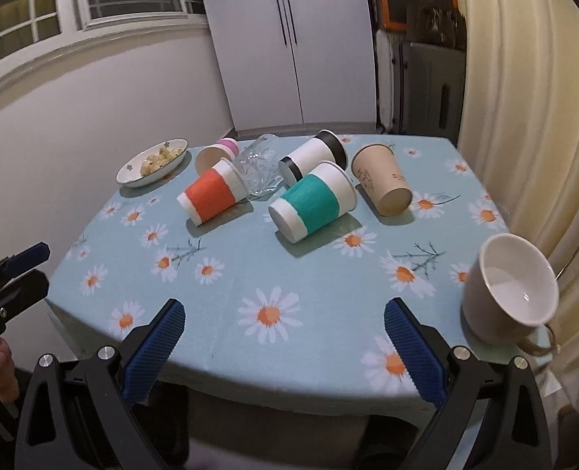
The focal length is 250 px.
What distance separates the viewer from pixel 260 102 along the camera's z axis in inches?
59.17

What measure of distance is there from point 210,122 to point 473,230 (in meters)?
1.529

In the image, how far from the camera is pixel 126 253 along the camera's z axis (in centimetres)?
33.9

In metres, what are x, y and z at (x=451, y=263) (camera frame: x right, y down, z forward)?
(0.189, 0.033, 0.244)

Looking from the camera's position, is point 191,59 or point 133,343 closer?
point 133,343

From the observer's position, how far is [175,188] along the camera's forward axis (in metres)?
0.459

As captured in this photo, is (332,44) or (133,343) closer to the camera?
(133,343)

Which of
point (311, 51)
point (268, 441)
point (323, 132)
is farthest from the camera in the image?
point (311, 51)

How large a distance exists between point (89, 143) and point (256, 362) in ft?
2.908

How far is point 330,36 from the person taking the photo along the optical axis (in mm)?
1111

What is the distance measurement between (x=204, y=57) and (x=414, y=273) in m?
1.648

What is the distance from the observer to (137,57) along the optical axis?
0.714 metres

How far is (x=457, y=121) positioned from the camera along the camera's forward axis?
888 mm

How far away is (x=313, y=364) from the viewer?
19.7 cm

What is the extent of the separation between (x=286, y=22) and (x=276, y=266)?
5.035 ft

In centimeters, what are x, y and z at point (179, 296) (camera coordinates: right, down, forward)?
(-13.1, 7.4, 26.9)

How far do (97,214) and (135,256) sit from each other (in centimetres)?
25.8

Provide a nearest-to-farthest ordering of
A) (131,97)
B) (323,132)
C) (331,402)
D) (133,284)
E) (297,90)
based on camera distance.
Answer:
1. (331,402)
2. (133,284)
3. (323,132)
4. (131,97)
5. (297,90)

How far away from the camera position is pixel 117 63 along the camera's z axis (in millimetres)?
622

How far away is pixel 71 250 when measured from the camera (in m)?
0.373

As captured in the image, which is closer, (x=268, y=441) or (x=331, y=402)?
(x=331, y=402)

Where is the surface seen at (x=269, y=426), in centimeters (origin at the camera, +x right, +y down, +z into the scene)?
(-4.6, 46.1, 46.5)

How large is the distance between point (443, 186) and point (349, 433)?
557 millimetres
